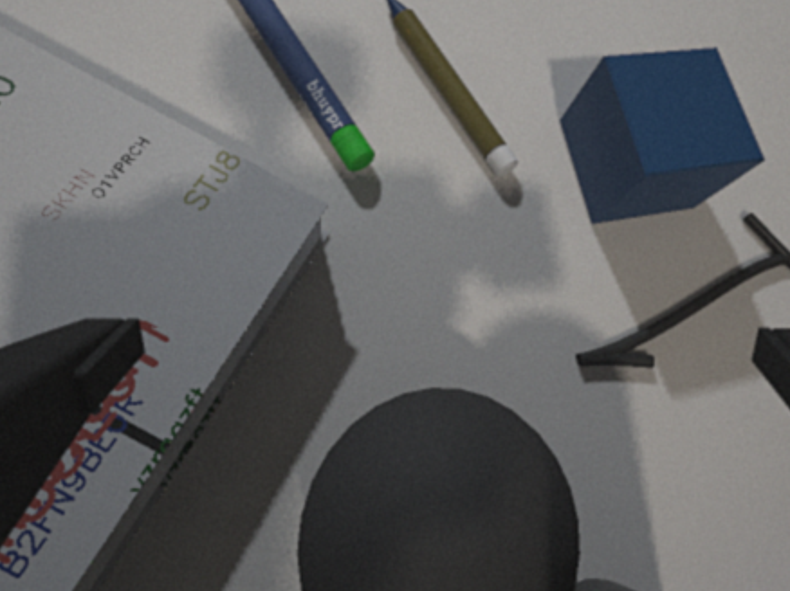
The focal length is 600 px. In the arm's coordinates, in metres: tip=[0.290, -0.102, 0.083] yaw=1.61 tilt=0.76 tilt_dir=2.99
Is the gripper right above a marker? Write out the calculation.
Marker: at (280, 38)
Where the gripper would land if lowered straight down: (392, 393)
Gap right in the image ~ -0.047 m
Gap up in the image ~ 0.120 m
Image right, in the arm's axes = (cos(yaw), sin(yaw)) = (cos(1.61), sin(1.61)) = (-0.039, 0.999)
Image up, in the arm's axes = (-sin(yaw), cos(yaw)) = (-0.999, -0.039)
Move = gap right * image right + gap up * image up = -0.047 * (-0.039, 0.999) + 0.120 * (-0.999, -0.039) = (-0.118, -0.052) m
Target = tip + move = (0.290, -0.102) + (-0.118, -0.052) = (0.172, -0.154) m
Distance to move = sqrt((-0.118)**2 + (-0.052)**2) = 0.129 m
Lined up (within 0.02 m)? 0.129 >= 0.02, so no
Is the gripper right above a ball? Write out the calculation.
Ball: at (439, 527)
Where the gripper would land if lowered straight down: (392, 393)
Gap right in the image ~ 0.005 m
Gap up in the image ~ -0.030 m
Image right, in the arm's axes = (cos(yaw), sin(yaw)) = (cos(1.61), sin(1.61)) = (-0.039, 0.999)
Image up, in the arm's axes = (-sin(yaw), cos(yaw)) = (-0.999, -0.039)
Move = gap right * image right + gap up * image up = 0.005 * (-0.039, 0.999) + (-0.030) * (-0.999, -0.039) = (0.030, 0.006) m
Target = tip + move = (0.290, -0.102) + (0.030, 0.006) = (0.320, -0.096) m
Distance to move = sqrt(0.030**2 + 0.006**2) = 0.031 m
Lined up (within 0.02 m)? 0.031 >= 0.02, so no
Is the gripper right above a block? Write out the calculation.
Block: at (657, 134)
Where the gripper would land if lowered straight down: (392, 393)
Gap right in the image ~ 0.075 m
Gap up in the image ~ 0.077 m
Image right, in the arm's axes = (cos(yaw), sin(yaw)) = (cos(1.61), sin(1.61)) = (-0.039, 0.999)
Image up, in the arm's axes = (-sin(yaw), cos(yaw)) = (-0.999, -0.039)
Move = gap right * image right + gap up * image up = 0.075 * (-0.039, 0.999) + 0.077 * (-0.999, -0.039) = (-0.080, 0.072) m
Target = tip + move = (0.290, -0.102) + (-0.080, 0.072) = (0.210, -0.030) m
Distance to move = sqrt((-0.080)**2 + 0.072**2) = 0.108 m
Lined up (within 0.02 m)? 0.108 >= 0.02, so no
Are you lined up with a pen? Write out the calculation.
Pen: at (451, 89)
Where the gripper would land if lowered straight down: (392, 393)
Gap right in the image ~ 0.015 m
Gap up in the image ~ 0.108 m
Image right, in the arm's axes = (cos(yaw), sin(yaw)) = (cos(1.61), sin(1.61)) = (-0.039, 0.999)
Image up, in the arm's axes = (-sin(yaw), cos(yaw)) = (-0.999, -0.039)
Move = gap right * image right + gap up * image up = 0.015 * (-0.039, 0.999) + 0.108 * (-0.999, -0.039) = (-0.108, 0.011) m
Target = tip + move = (0.290, -0.102) + (-0.108, 0.011) = (0.182, -0.091) m
Distance to move = sqrt((-0.108)**2 + 0.011**2) = 0.109 m
Lined up (within 0.02 m)? 0.109 >= 0.02, so no
